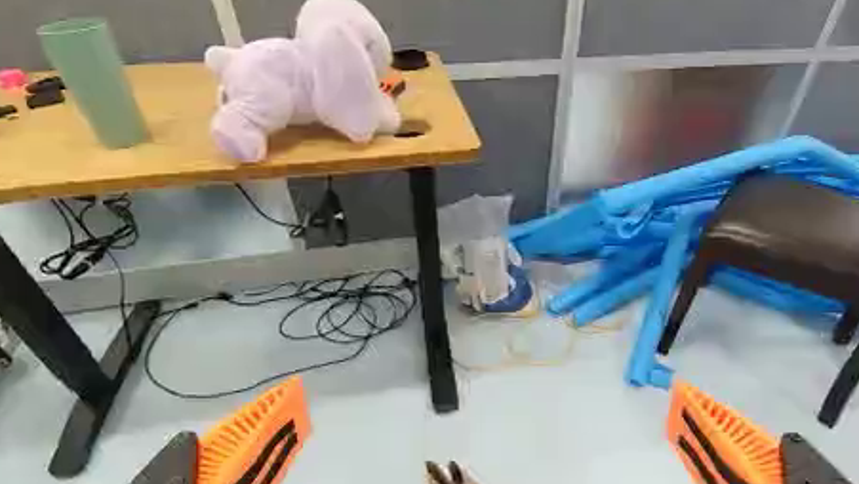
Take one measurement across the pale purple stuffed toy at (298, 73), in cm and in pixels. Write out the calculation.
Physical size ≈ 27.3 cm
Edges: (219, 87), (392, 57)
Apparent size = √((392 - 219)² + (87 - 57)²) = 176 px
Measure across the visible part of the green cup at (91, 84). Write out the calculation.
Physical size ≈ 7.7 cm
Edges: (69, 93), (120, 73)
Apparent size = √((120 - 69)² + (93 - 73)²) = 55 px
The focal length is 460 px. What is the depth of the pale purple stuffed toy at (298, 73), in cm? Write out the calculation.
Distance = focal length × physical size / apparent size = 460 × 27.3 / 176 = 71.4 cm
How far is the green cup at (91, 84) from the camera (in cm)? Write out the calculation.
Distance = focal length × physical size / apparent size = 460 × 7.7 / 55 = 64.4 cm
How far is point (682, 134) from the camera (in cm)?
155.4
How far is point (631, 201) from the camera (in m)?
1.190
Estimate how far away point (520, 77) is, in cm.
131.2
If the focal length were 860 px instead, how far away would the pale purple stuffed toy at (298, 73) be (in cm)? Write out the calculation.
Distance = focal length × physical size / apparent size = 860 × 27.3 / 176 = 133.4 cm
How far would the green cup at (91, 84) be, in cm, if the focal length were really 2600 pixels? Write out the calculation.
Distance = focal length × physical size / apparent size = 2600 × 7.7 / 55 = 364.0 cm
